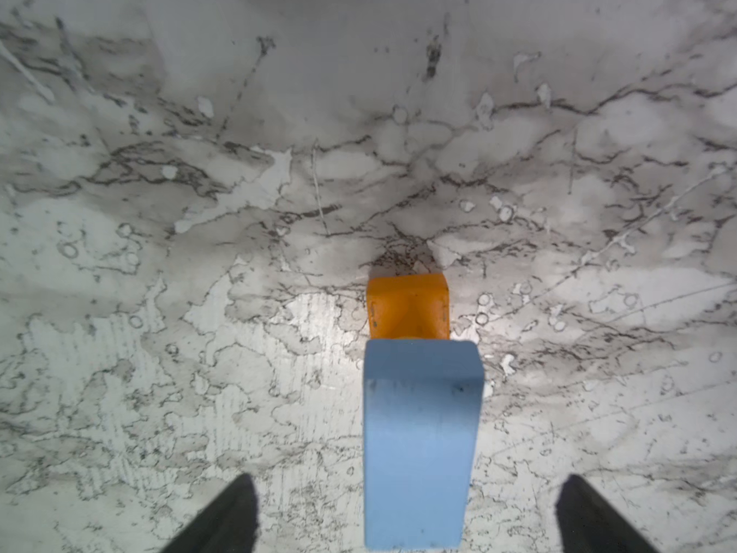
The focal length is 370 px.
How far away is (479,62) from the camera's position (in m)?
0.109

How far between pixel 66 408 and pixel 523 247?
200 mm

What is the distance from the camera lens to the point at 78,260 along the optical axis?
0.142m

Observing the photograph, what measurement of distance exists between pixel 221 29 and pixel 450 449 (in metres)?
0.125

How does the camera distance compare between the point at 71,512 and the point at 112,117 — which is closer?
the point at 112,117

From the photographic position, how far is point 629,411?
0.159m

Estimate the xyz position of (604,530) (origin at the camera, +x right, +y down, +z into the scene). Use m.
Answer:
(0.047, 0.048, 0.068)

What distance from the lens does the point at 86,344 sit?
15.6 cm

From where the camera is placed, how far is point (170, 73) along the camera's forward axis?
116mm

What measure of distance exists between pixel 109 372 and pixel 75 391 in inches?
0.75

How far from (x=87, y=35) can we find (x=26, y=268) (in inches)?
3.14

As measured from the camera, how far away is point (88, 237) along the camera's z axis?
0.453 ft

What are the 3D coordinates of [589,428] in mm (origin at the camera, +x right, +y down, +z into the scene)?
(106, 68, 164)

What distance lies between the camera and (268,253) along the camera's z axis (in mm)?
137

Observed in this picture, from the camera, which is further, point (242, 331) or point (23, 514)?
point (23, 514)

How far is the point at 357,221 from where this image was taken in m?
0.130

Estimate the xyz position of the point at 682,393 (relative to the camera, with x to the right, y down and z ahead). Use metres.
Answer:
(0.145, 0.050, 0.153)

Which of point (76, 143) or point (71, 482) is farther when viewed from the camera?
point (71, 482)

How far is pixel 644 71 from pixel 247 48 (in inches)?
4.71

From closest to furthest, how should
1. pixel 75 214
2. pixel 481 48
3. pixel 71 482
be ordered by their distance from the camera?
1. pixel 481 48
2. pixel 75 214
3. pixel 71 482

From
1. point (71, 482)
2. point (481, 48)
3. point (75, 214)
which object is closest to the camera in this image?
point (481, 48)

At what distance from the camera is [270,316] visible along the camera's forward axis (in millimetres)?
147

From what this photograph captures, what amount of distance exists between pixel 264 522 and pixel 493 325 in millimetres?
156
